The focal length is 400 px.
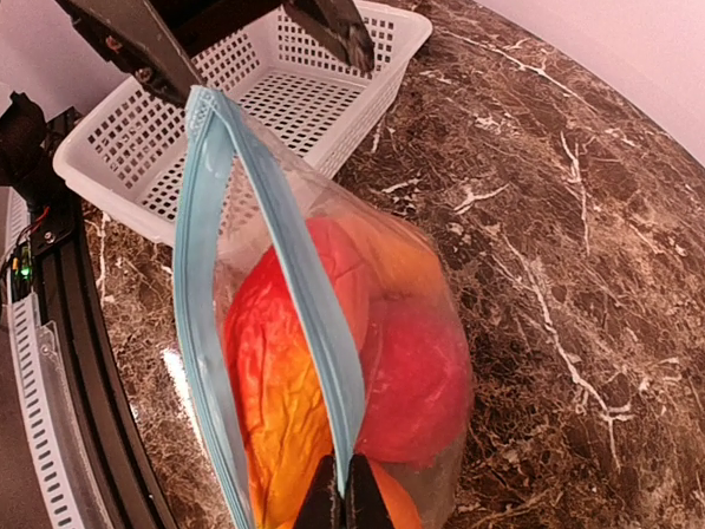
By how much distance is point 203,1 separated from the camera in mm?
128

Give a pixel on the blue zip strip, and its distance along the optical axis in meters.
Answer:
[200, 253], 0.107 meters

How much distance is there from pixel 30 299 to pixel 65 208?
0.119 m

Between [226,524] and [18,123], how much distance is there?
440 millimetres

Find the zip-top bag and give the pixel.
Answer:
(436, 300)

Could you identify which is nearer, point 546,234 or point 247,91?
point 546,234

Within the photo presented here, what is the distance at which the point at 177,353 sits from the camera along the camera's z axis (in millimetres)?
316

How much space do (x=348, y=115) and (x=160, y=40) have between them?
21.8cm

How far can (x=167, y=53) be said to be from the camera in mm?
91

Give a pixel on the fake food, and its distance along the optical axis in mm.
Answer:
(285,380), 115 mm

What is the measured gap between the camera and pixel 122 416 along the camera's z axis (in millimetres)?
295

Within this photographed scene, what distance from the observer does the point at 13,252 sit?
0.387 metres

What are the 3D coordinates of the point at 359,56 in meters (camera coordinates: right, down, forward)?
(0.002, -0.059, 0.105)

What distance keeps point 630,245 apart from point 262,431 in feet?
1.275

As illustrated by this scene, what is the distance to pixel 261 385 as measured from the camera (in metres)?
0.115

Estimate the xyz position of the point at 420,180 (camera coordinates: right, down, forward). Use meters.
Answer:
(0.068, -0.084, 0.392)

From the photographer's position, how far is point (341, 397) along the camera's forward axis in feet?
0.281

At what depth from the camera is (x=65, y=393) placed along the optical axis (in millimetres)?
294

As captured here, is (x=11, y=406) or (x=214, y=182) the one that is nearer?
(x=214, y=182)

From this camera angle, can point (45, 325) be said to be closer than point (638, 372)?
No
